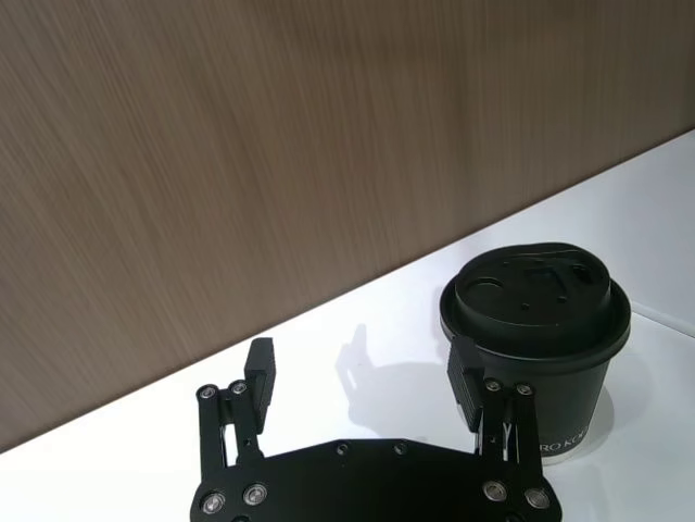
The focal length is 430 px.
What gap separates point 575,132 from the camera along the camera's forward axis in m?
0.462

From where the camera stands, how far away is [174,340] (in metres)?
0.374

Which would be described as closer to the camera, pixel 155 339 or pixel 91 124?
pixel 91 124

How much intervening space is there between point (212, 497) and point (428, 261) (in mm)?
378

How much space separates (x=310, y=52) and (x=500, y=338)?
0.238 meters

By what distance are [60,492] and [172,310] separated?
15.2 cm

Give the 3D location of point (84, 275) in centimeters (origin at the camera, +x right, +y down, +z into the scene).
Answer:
(-19.6, 0.7, 31.6)

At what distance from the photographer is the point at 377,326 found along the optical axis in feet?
1.269

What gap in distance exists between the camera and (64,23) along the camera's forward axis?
0.246 meters

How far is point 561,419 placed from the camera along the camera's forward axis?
21.4 cm

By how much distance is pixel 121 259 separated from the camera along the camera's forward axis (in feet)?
1.053

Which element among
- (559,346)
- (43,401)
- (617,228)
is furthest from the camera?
(617,228)

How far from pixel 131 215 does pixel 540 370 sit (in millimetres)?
283

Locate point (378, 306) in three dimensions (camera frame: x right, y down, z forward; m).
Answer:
(0.029, 0.038, 0.412)

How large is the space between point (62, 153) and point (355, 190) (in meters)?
0.216

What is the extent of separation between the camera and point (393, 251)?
0.429 metres

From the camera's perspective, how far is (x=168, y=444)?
1.076ft

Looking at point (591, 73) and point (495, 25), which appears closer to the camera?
point (495, 25)

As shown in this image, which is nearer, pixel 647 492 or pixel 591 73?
pixel 647 492

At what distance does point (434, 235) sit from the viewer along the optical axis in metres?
0.442

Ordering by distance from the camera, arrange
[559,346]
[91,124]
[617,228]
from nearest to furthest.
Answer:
1. [559,346]
2. [91,124]
3. [617,228]

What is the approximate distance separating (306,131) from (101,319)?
0.721 feet

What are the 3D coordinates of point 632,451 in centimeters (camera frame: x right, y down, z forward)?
(16.2, 10.6, 24.1)
